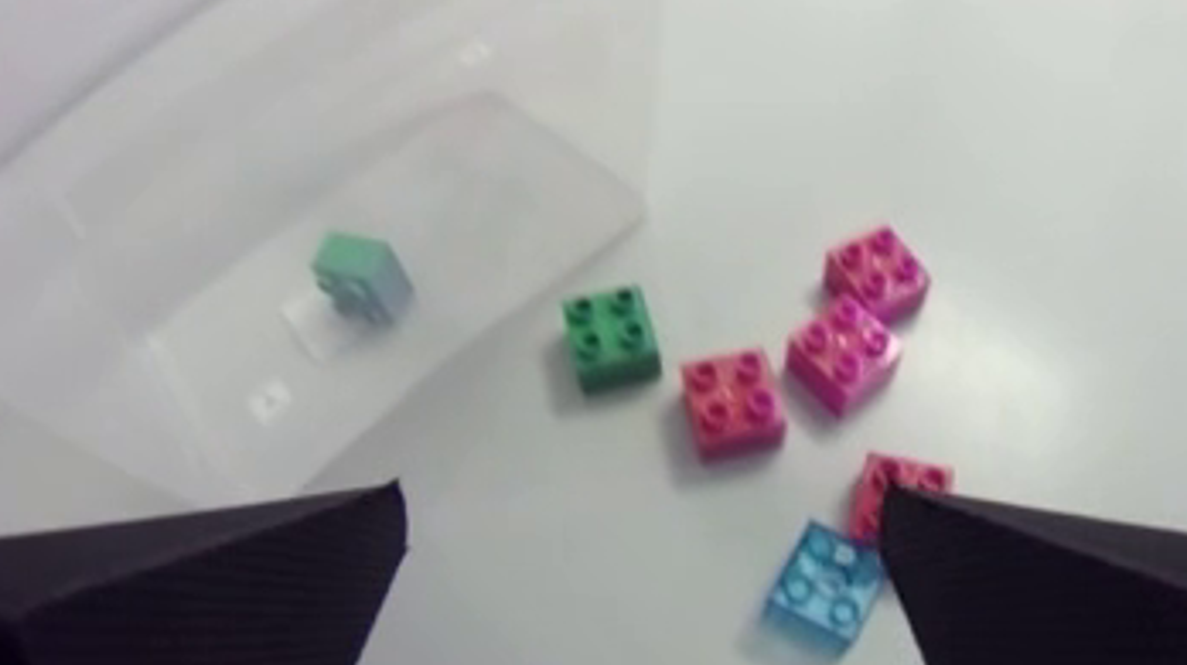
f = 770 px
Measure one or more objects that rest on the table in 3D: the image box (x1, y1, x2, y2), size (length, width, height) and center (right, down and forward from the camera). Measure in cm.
1. red toy block: [682, 351, 785, 460], [3.4, 3.1, 2.2], [4.9, 2.9, 27.3] cm
2. red toy block: [785, 297, 900, 416], [3.4, 3.3, 2.3], [9.2, 1.1, 27.7] cm
3. red toy block: [825, 228, 931, 321], [3.3, 3.2, 2.2], [11.2, -1.8, 29.3] cm

